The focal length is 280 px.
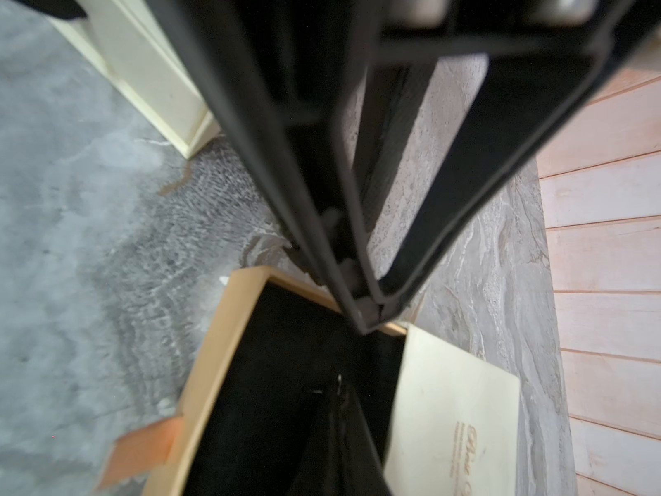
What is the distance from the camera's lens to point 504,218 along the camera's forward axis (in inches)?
10.10

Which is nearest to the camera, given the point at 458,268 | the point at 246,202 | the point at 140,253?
the point at 140,253

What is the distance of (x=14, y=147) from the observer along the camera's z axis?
0.237 feet

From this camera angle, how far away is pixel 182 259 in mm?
92

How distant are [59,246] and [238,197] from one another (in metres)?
0.050

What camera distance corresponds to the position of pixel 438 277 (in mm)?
179

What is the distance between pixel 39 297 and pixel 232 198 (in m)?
0.056

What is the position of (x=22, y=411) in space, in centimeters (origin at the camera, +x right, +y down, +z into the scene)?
(-7.3, 3.6, 6.9)

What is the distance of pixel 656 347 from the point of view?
29.1 centimetres

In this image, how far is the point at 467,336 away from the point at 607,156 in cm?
30.1

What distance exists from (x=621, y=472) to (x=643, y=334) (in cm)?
15.4

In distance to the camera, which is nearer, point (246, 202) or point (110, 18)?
point (110, 18)

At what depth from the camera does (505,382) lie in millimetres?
134

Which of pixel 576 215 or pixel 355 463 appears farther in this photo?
pixel 576 215

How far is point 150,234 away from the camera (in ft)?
0.287

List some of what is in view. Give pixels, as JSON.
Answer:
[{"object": "open drawer", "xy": [221, 344]}]

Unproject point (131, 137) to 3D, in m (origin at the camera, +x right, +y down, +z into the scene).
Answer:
(-0.061, -0.032, 0.087)

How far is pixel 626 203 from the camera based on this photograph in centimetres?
30.1
